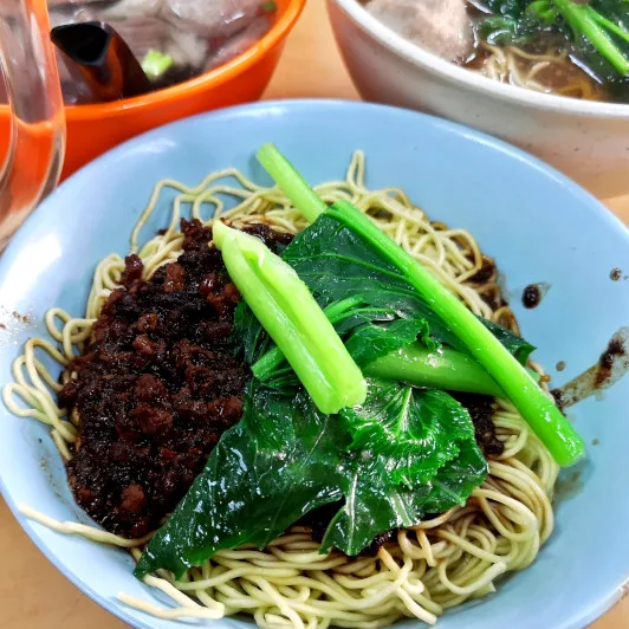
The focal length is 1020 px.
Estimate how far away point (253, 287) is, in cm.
32.0
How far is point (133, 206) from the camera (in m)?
0.371
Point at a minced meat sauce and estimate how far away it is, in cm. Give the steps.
Pixel: (169, 390)
Opposite edges: (73, 486), (290, 238)
Apparent size = sqrt((290 - 73)^2 + (486 - 238)^2) = 330 px
Physical size ≈ 10.3 cm
Depth = focal length * physical size / apparent size = 1020 * 10.3 / 330 = 31.8 cm
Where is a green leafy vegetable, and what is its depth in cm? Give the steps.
Pixel: (319, 475)
Opposite edges: (151, 539), (473, 435)
Apparent size = sqrt((473 - 151)^2 + (539 - 435)^2) = 338 px
Physical size ≈ 9.9 cm
Depth = focal length * physical size / apparent size = 1020 * 9.9 / 338 = 29.9 cm
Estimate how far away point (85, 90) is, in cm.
37.1
